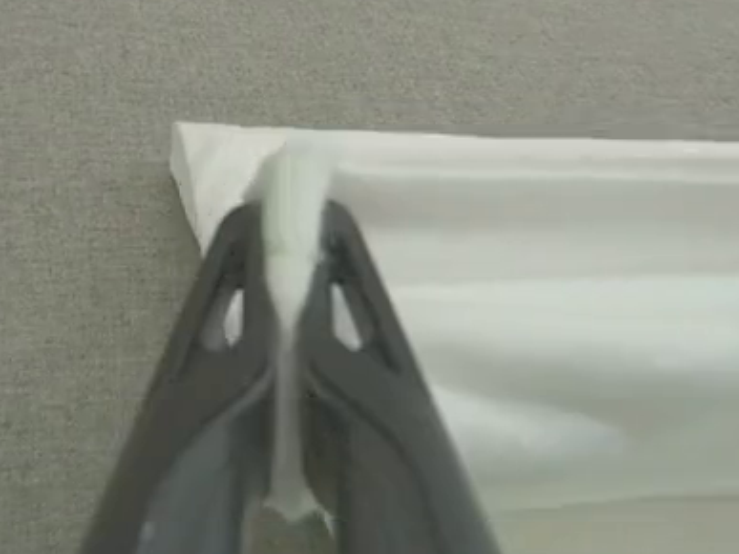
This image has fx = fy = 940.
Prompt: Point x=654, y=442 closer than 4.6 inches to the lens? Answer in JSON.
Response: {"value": false}

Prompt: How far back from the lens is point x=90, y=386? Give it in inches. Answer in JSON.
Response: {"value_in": 8.2}

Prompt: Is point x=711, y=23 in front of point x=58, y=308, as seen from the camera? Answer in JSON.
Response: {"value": false}

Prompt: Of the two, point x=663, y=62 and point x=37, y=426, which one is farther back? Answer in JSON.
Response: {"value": "point x=663, y=62"}

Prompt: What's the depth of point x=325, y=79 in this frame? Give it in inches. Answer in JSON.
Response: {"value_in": 12.1}

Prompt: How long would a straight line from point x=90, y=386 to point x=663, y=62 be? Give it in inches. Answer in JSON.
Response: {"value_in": 10.4}

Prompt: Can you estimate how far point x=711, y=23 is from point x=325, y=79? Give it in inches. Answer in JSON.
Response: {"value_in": 7.7}

